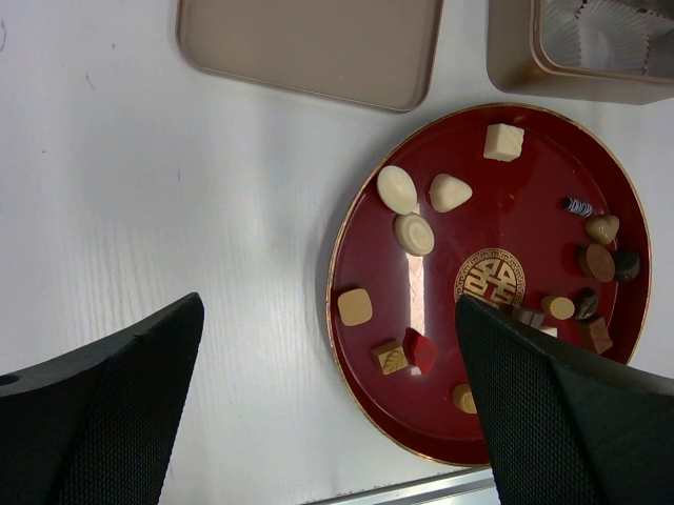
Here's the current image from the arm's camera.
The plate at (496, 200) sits 0.349 meters from the camera.
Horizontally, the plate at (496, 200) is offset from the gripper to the right.
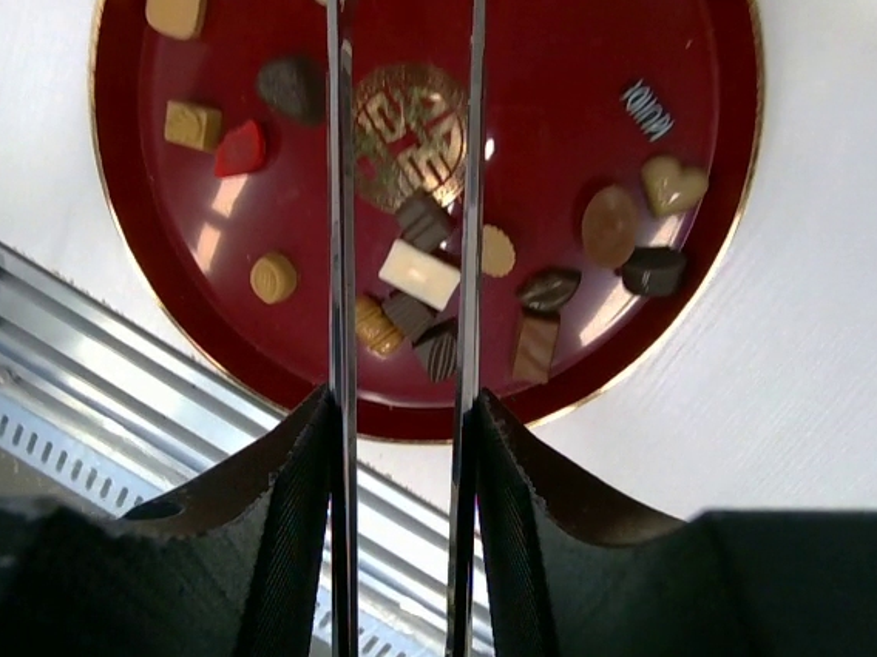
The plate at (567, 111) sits 0.274 meters from the camera.
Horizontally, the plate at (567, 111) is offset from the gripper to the right.
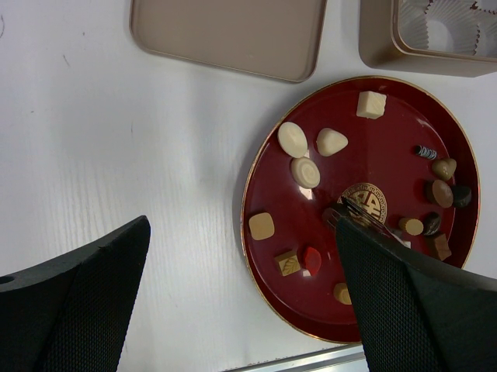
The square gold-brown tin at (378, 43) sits 0.307 meters from the camera.
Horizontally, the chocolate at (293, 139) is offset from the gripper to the right.
